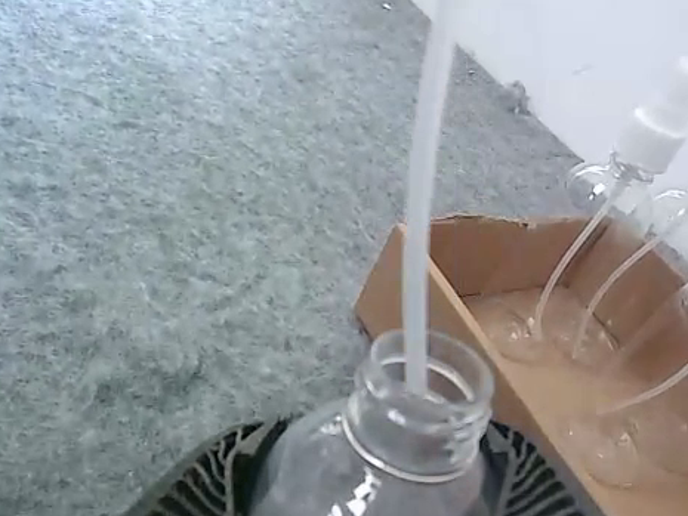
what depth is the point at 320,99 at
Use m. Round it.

0.44

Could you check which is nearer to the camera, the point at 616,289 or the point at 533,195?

point at 616,289

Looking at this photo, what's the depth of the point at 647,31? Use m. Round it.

0.48

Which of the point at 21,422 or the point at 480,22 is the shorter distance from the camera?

point at 21,422

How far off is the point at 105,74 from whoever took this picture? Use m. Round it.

0.38

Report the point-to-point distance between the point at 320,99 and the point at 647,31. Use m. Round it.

0.25

